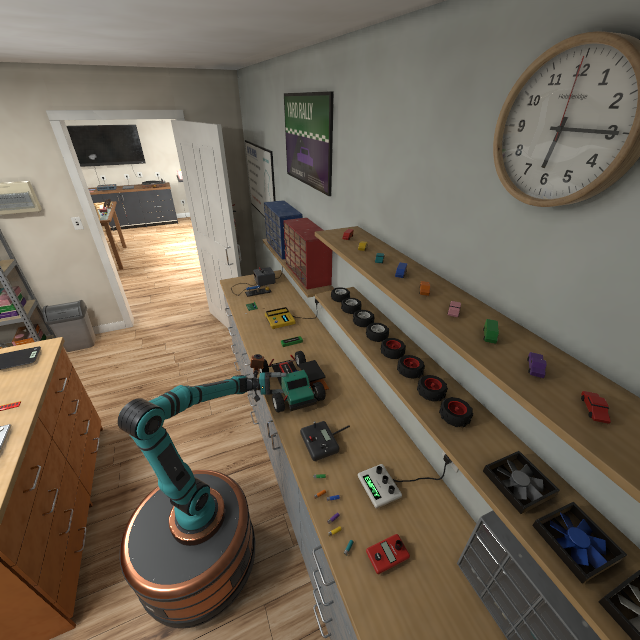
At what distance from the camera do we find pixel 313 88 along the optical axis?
172.2cm

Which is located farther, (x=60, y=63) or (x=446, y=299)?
(x=60, y=63)

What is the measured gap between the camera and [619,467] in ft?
1.797

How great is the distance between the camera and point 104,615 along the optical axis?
169.9 cm

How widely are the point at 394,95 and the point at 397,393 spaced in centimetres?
102.2

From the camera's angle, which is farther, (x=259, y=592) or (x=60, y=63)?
(x=60, y=63)

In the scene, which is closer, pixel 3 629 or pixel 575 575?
pixel 575 575

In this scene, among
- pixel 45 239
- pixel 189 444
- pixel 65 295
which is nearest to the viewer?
pixel 189 444

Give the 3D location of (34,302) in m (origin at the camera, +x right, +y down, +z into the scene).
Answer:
(-2.761, -0.169, 3.271)

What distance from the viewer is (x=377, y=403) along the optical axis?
1.726m

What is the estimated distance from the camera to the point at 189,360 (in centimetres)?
336.2

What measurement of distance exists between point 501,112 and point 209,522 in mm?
1910

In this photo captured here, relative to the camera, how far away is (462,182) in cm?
97.6

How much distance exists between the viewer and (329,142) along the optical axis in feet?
5.411

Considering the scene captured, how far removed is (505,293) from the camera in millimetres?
920

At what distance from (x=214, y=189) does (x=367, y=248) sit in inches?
79.03

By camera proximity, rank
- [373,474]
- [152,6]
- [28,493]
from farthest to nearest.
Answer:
[28,493], [373,474], [152,6]

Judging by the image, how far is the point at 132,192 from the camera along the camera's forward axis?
641.6cm

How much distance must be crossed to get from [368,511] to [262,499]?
1167 mm

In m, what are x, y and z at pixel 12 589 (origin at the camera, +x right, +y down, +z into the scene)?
(-1.236, 1.083, 1.359)

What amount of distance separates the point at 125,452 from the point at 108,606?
96.5cm

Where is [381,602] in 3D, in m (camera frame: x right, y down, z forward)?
(0.189, 0.870, 1.042)

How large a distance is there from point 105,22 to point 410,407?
168.1cm
